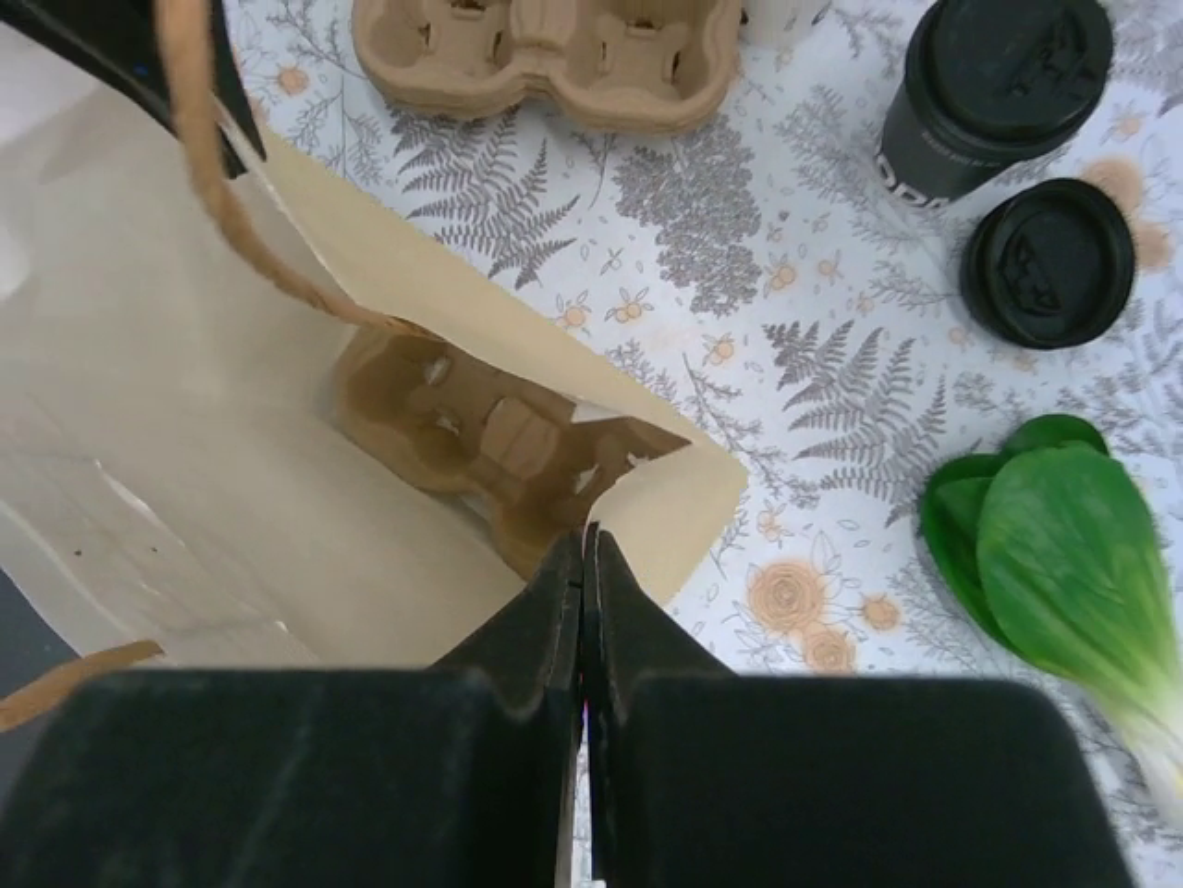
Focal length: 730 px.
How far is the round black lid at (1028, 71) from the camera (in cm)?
31.2
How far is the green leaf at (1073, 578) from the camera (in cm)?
38.3
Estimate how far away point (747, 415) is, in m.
0.442
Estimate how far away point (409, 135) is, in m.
0.467
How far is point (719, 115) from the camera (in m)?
0.454
